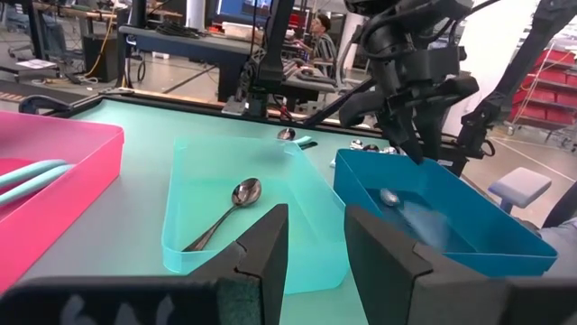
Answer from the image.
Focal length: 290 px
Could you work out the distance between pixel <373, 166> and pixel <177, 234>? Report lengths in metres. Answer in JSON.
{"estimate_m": 0.339}
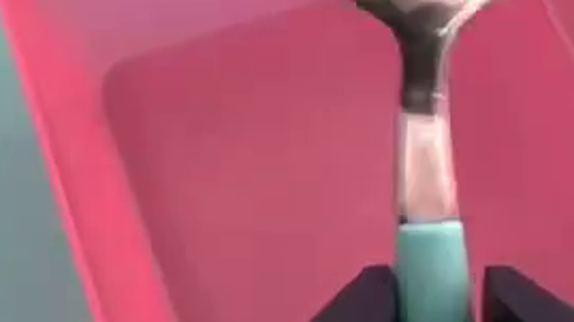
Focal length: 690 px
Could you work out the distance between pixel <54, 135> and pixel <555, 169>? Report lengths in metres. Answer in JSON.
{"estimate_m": 0.168}
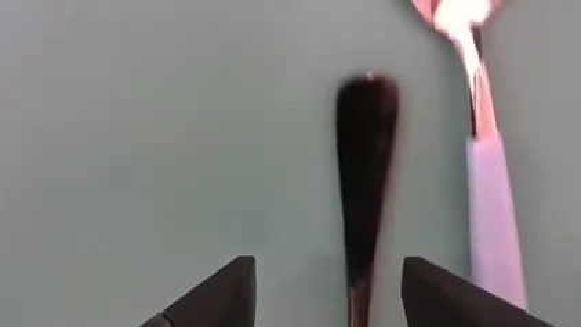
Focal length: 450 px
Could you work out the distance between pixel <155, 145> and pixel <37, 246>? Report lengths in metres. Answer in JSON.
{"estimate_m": 0.042}
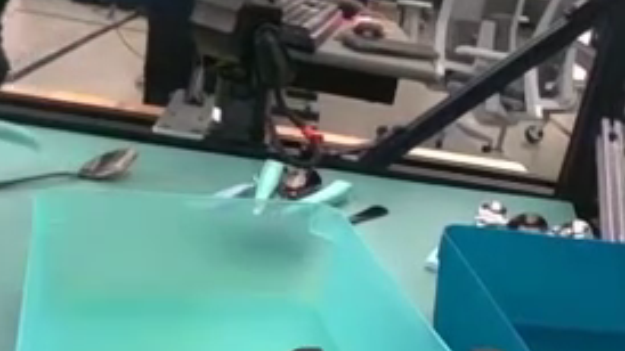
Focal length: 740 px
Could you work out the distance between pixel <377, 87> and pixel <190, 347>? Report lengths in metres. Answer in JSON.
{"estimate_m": 0.821}
